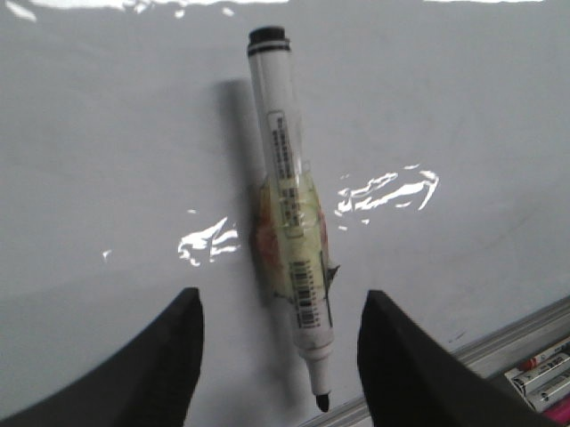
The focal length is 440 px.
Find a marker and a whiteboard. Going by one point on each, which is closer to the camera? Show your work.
Marker: pixel (291, 231), depth ≈ 15.4 cm
Whiteboard: pixel (436, 104), depth ≈ 22.0 cm
Compare the depths: 15.4 < 22.0
Closer to the camera: marker
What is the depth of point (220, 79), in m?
0.171
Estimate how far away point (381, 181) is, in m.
0.204
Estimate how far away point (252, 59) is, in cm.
15.0
